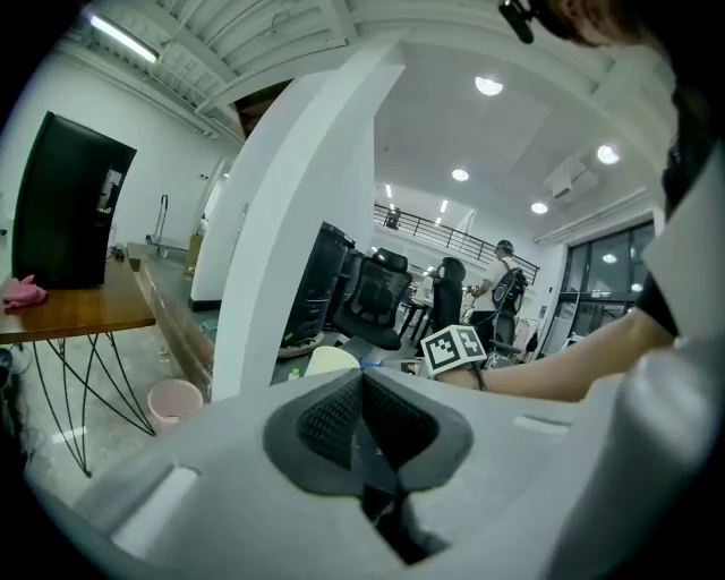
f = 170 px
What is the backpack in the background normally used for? It is used for carrying belongings on your back.
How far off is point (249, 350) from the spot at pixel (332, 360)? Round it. Straight line: 56 centimeters.
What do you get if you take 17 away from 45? 28
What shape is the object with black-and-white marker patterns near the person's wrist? Like a cube
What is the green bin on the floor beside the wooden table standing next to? The bin is pink, by the table's legs.
